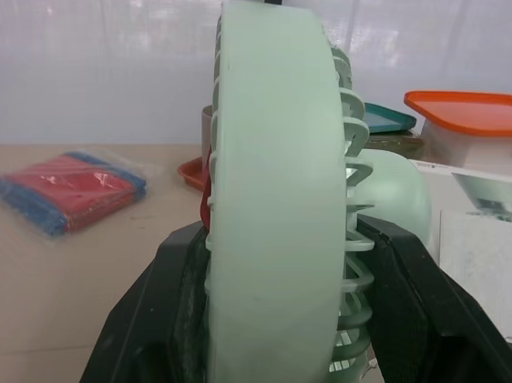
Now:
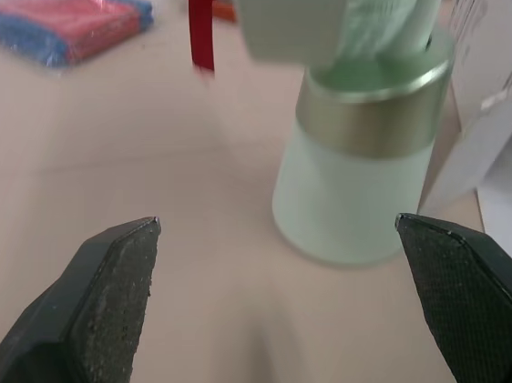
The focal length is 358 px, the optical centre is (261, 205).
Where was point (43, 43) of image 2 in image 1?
[47, 216]
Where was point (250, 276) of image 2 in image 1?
out of view
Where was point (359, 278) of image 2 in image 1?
out of view
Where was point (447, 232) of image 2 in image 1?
on the gripper
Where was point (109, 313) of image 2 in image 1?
on the gripper
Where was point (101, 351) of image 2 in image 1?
on the gripper
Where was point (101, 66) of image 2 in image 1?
[92, 237]
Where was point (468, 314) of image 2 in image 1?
on the gripper
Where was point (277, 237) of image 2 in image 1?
out of view
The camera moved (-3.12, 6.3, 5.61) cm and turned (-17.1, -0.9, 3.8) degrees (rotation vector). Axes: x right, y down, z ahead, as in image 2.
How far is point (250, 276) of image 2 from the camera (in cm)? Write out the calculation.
Match in image 1: out of view, so can't triangulate
Estimated depth ≈ 18.3 cm
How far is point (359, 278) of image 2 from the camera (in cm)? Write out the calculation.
Match in image 1: out of view, so can't triangulate
Estimated depth ≈ 18.1 cm
